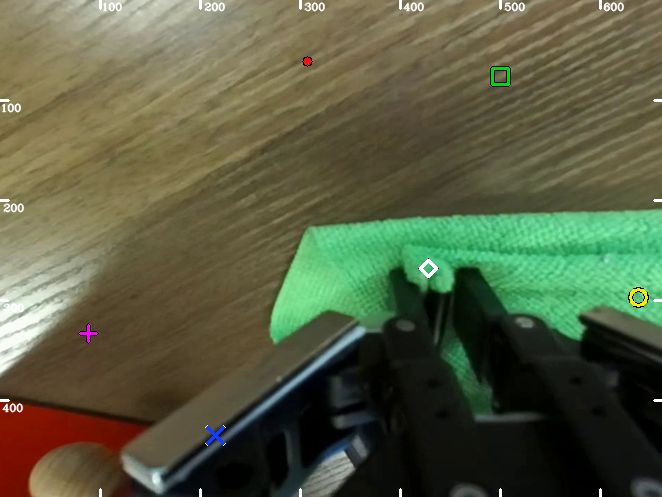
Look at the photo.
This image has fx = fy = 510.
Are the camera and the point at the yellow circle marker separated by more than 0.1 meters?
Yep
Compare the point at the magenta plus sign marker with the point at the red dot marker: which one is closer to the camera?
Looks like the point at the red dot marker.
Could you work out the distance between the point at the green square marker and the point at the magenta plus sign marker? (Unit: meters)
Roughly 0.168 meters.
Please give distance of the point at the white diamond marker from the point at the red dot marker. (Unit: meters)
0.073 meters
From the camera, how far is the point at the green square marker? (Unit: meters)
Roughly 0.151 meters.
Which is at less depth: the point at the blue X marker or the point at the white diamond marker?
The nearer one is the point at the blue X marker.
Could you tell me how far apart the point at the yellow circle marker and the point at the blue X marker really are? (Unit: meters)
Roughly 0.134 meters in a straight line.
